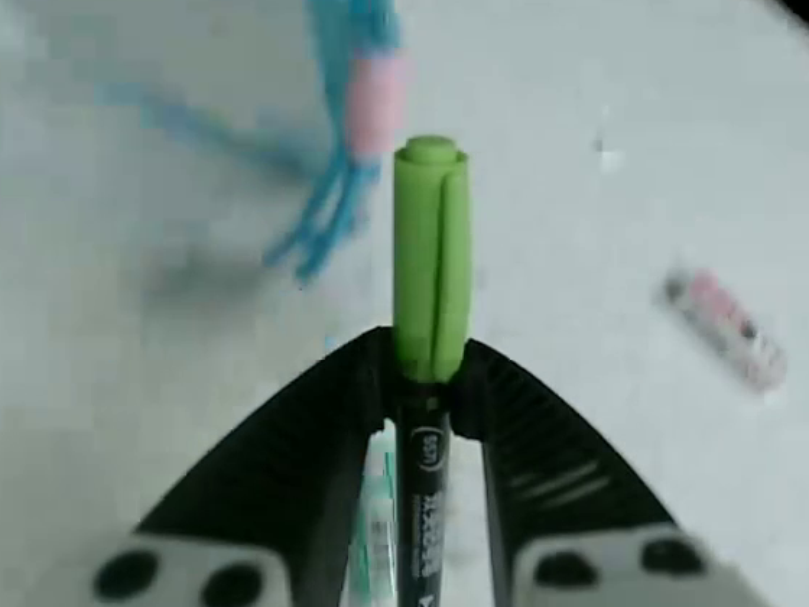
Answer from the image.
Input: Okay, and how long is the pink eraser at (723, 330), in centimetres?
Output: ~7.3 cm
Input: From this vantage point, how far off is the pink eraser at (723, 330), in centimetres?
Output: ~31.1 cm
